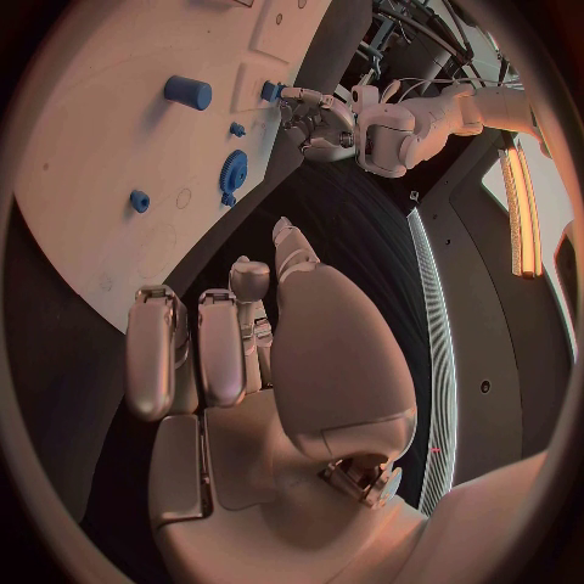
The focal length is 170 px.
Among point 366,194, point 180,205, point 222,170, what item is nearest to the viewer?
point 180,205

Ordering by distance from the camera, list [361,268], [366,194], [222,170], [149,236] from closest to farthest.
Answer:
[149,236], [222,170], [361,268], [366,194]

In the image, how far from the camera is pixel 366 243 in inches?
49.74

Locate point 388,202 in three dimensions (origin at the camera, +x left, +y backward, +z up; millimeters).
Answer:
(-1517, -2053, 1063)

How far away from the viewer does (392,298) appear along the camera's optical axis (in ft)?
3.854

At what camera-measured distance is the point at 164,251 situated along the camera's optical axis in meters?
0.181

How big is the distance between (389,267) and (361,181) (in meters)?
1.049

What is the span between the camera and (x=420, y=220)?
2.061m

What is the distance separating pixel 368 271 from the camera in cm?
113.4

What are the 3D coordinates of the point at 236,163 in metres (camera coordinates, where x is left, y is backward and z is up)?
(0.079, -0.220, 0.159)

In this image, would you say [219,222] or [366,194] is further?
[366,194]

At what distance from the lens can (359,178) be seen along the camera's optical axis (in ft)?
5.926

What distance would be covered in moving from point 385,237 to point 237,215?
1627 millimetres

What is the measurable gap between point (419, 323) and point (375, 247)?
2.462 ft

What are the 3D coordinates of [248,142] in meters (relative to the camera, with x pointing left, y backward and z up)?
(0.066, -0.232, 0.202)

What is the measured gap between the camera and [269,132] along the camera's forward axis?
0.883 ft

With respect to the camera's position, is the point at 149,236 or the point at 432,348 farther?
the point at 432,348

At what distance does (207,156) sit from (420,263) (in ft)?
8.212

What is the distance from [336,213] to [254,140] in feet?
3.582

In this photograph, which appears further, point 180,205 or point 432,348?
point 432,348

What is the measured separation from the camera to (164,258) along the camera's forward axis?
0.188m

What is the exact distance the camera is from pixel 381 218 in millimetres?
1646

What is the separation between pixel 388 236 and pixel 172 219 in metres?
1.915
